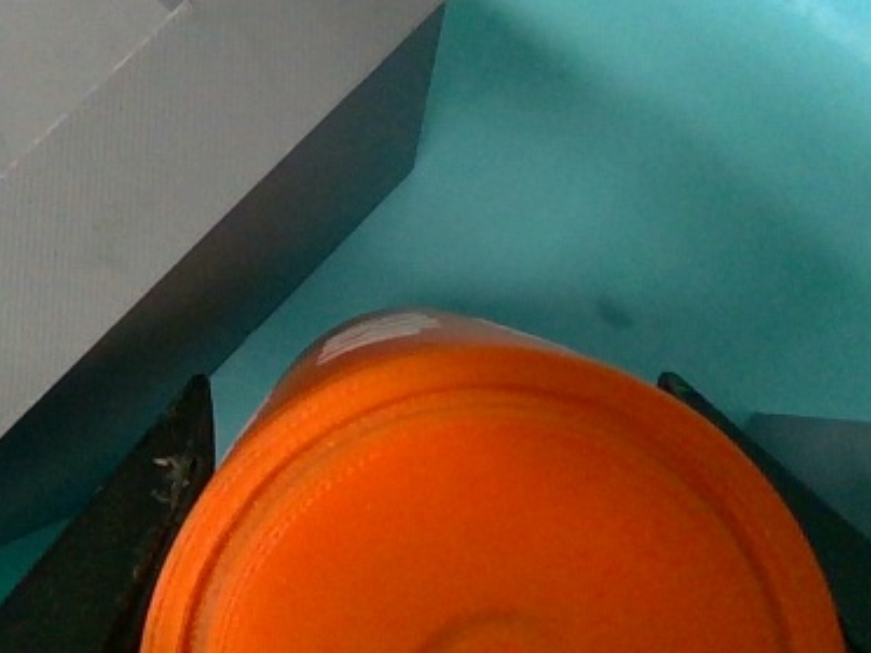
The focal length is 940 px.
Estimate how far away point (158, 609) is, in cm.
6.5
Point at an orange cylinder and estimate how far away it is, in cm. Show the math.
Location: (469, 537)
Edge pixels: (186, 528), (797, 528)
Size in pixels = 797 - 186 = 611 px
Physical size ≈ 4.3 cm
Distance from the camera = focal length * physical size / size in pixels = 940 * 4.3 / 611 = 6.6 cm
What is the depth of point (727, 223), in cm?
17.2
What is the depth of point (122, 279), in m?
0.093
